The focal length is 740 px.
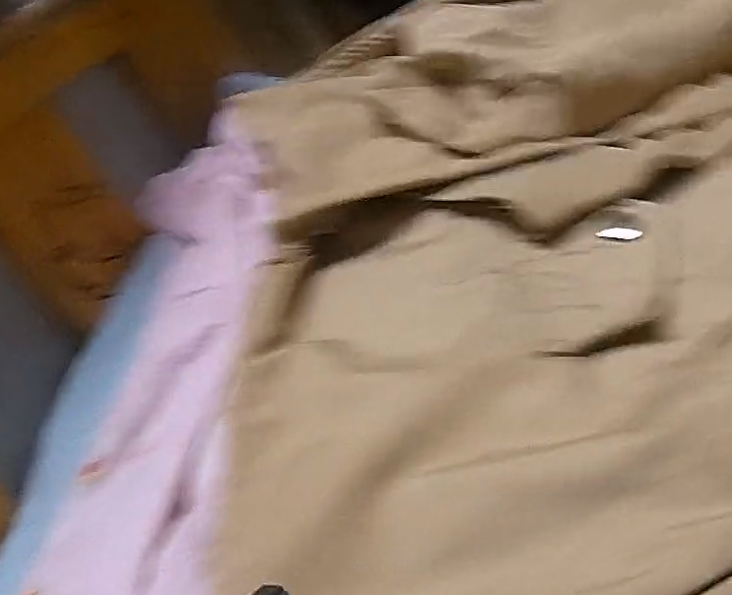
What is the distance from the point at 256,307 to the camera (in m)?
0.34

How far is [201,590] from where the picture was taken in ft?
0.73

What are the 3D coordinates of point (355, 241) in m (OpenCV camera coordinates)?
(-0.005, -0.027, 0.351)

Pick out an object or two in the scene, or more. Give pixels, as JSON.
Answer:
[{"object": "large tan jacket", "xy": [646, 293]}]

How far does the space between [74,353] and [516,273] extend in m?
0.36

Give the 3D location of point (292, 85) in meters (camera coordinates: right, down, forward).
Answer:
(-0.055, -0.155, 0.518)

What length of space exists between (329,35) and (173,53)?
1.539ft

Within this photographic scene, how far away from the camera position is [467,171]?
0.34 metres

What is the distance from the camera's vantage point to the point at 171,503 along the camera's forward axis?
0.28 metres

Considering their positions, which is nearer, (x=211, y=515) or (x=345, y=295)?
(x=211, y=515)

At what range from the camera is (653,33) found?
0.33 meters

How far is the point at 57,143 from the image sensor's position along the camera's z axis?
0.54 m

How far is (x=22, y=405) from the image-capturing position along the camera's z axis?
449 mm

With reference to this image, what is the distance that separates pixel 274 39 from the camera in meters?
0.96

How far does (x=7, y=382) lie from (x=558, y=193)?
36.2 cm

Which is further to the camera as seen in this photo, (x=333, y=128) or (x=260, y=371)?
(x=333, y=128)

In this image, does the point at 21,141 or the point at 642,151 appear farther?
the point at 21,141

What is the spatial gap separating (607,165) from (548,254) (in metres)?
0.06
